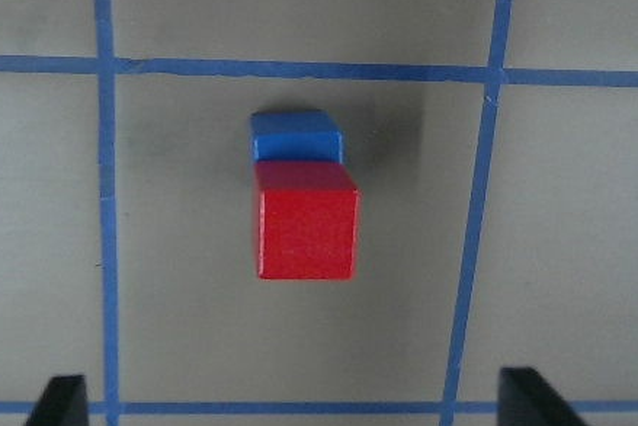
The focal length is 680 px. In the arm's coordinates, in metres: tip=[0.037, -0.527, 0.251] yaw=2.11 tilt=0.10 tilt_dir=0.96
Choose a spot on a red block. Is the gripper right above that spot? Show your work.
Red block: at (304, 199)
Spot straight below the gripper: (240, 150)
Error right in the picture ≈ 0.026 m
Error up in the picture ≈ -0.005 m
Picture right, in the arm's axes = (cos(yaw), sin(yaw)) = (cos(2.11), sin(2.11)) = (-0.513, 0.858)
Picture up, in the arm's axes = (-sin(yaw), cos(yaw)) = (-0.858, -0.513)
Move = error right * picture right + error up * picture up = 0.026 * (-0.513, 0.858) + (-0.005) * (-0.858, -0.513) = (-0.009, 0.025) m
Goal = tip + move = (0.037, -0.527) + (-0.009, 0.025) = (0.028, -0.502) m
Length of the move = sqrt((-0.009)^2 + 0.025^2) = 0.027 m
Lined up (within 0.02 m)? 0.027 >= 0.02, so no
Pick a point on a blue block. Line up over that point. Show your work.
Blue block: at (298, 135)
Spot straight below the gripper: (240, 150)
Error right in the picture ≈ 0.030 m
Error up in the picture ≈ 0.017 m
Picture right, in the arm's axes = (cos(yaw), sin(yaw)) = (cos(2.11), sin(2.11)) = (-0.513, 0.858)
Picture up, in the arm's axes = (-sin(yaw), cos(yaw)) = (-0.858, -0.513)
Move = error right * picture right + error up * picture up = 0.030 * (-0.513, 0.858) + 0.017 * (-0.858, -0.513) = (-0.030, 0.017) m
Goal = tip + move = (0.037, -0.527) + (-0.030, 0.017) = (0.007, -0.510) m
Length of the move = sqrt((-0.030)^2 + 0.017^2) = 0.034 m
Already lined up (within 0.02 m)? 0.034 >= 0.02, so no
